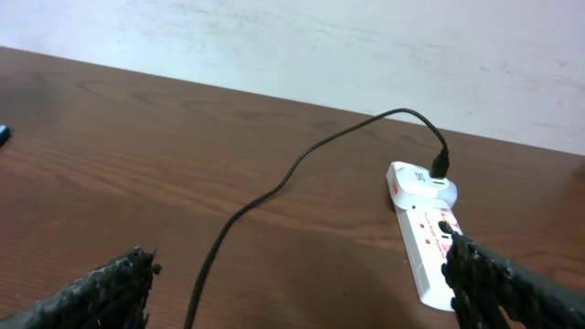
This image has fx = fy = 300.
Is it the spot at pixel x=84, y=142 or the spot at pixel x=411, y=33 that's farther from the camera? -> The spot at pixel x=411, y=33
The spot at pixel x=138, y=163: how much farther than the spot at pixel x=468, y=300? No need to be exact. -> Around 12 inches
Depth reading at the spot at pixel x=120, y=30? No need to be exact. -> Around 23 inches
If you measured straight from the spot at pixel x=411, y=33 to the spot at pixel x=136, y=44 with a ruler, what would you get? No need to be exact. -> Around 21 inches
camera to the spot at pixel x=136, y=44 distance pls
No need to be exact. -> Around 23 inches
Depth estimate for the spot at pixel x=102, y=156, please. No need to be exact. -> Around 15 inches
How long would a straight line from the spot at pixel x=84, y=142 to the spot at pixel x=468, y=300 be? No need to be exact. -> Around 18 inches
